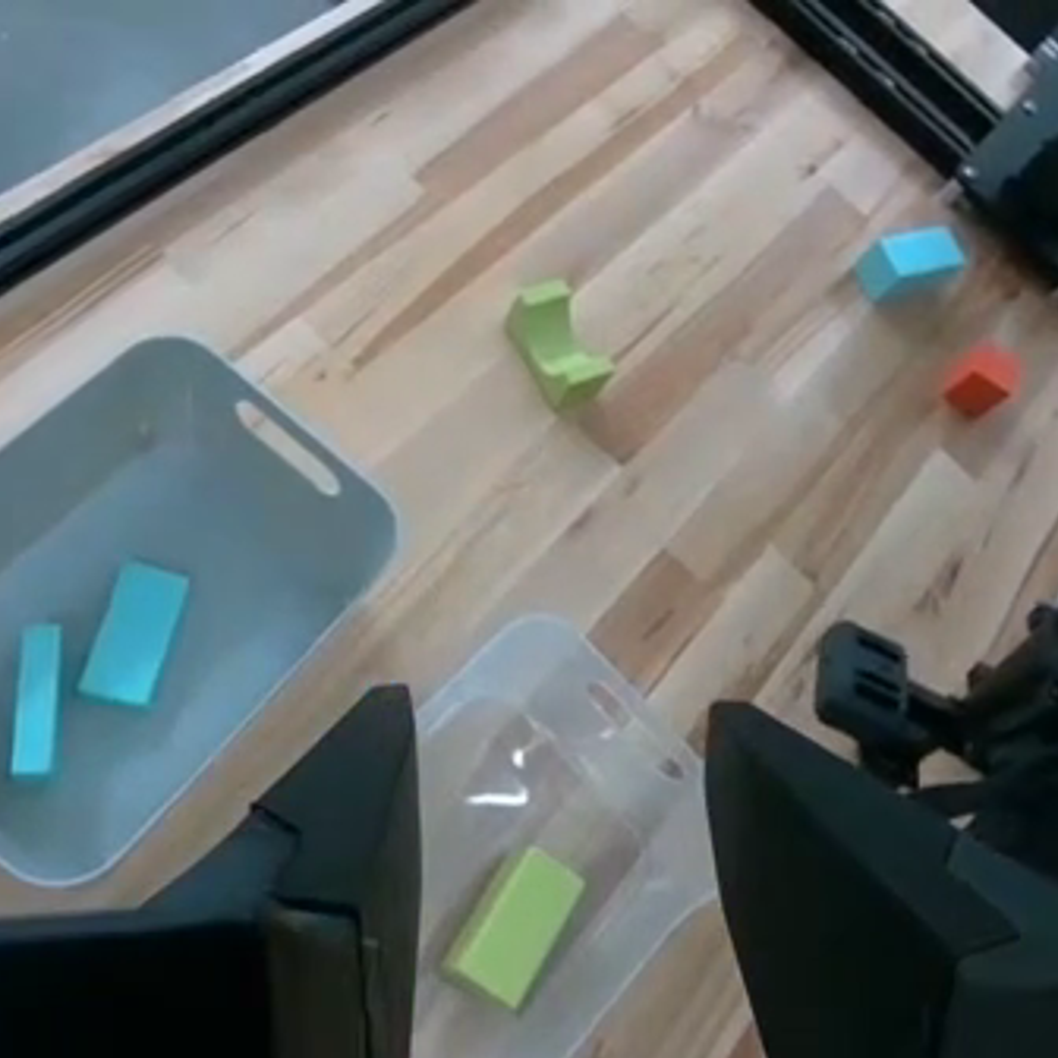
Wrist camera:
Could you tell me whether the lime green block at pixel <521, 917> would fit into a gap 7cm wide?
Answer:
Yep.
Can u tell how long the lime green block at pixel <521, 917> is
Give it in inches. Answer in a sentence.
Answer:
The true length of the lime green block at pixel <521, 917>, not its pixel size, is 2.5in.
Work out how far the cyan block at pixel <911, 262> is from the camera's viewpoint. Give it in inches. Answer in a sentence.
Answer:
The estimated depth of the cyan block at pixel <911, 262> from the camera is 25.4in.
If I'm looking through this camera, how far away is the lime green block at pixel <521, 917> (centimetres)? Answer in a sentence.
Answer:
Seen from the camera, the lime green block at pixel <521, 917> lies at a depth of 42.7cm.
